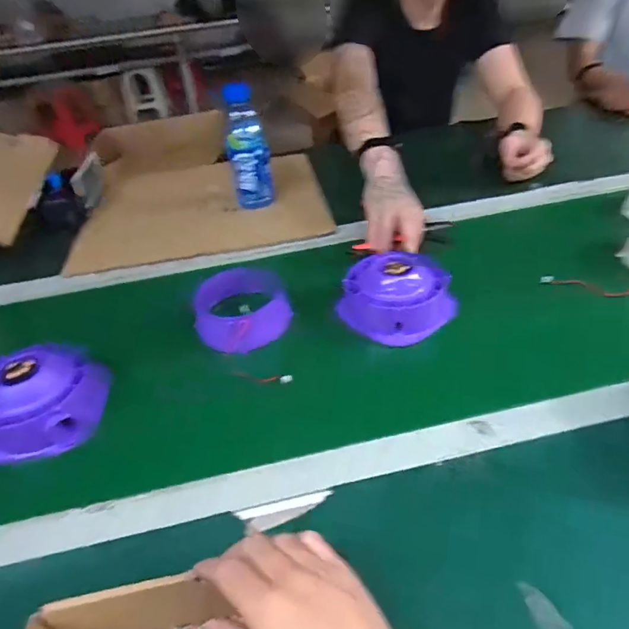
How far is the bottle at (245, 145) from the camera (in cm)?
82.9
